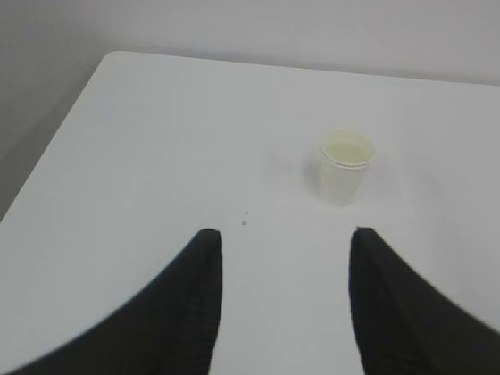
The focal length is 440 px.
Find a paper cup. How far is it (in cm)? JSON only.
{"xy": [346, 151], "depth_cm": 57.2}
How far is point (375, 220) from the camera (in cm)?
56.9
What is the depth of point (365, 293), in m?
0.102
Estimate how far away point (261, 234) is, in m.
0.538
